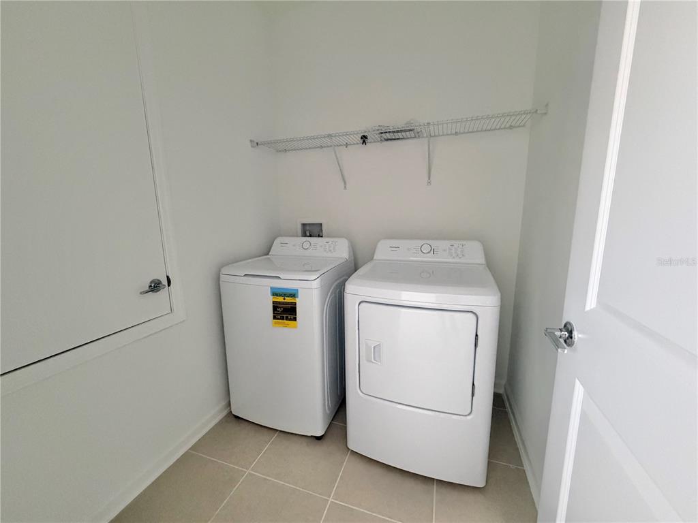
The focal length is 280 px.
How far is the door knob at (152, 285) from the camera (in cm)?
133.3
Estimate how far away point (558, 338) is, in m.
0.772
